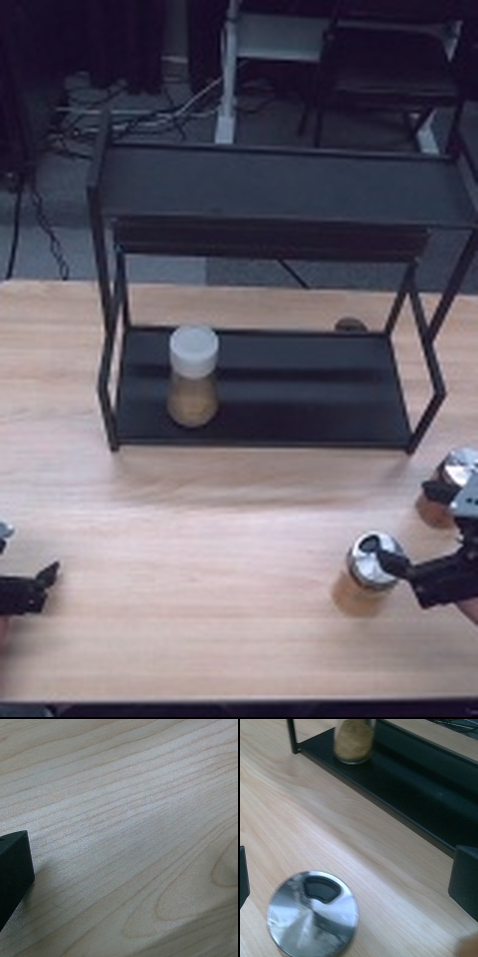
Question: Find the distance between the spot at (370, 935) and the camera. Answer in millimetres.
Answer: The depth is 197 mm.

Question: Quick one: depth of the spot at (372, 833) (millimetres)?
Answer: I'd say 273 mm.

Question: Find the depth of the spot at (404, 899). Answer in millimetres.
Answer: About 224 mm.

